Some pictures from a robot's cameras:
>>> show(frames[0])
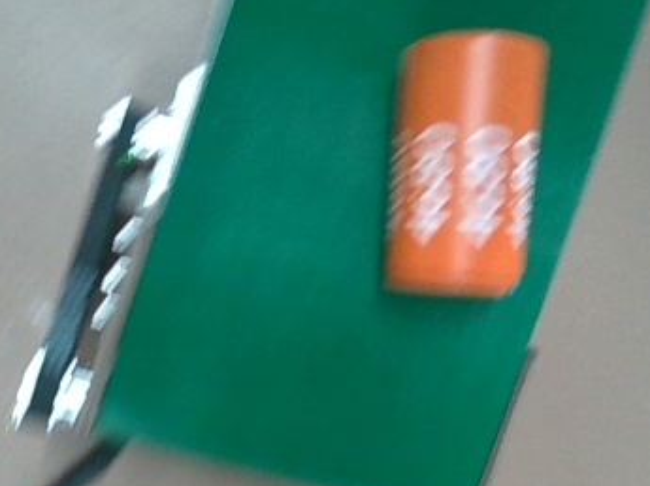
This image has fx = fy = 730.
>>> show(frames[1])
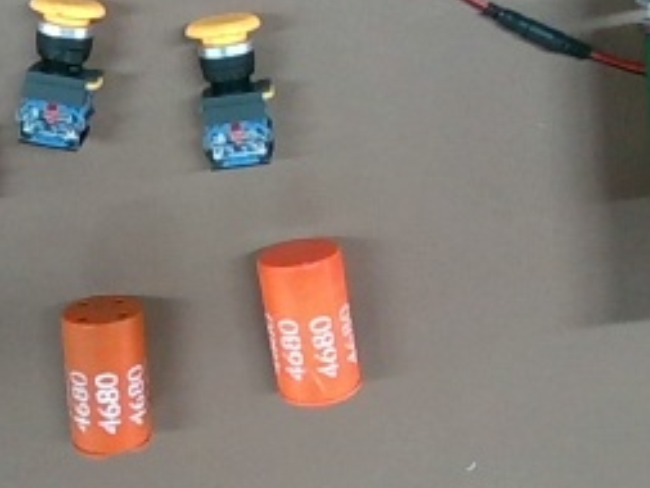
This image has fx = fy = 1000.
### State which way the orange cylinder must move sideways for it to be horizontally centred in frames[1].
right

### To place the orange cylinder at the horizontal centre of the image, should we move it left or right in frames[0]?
left

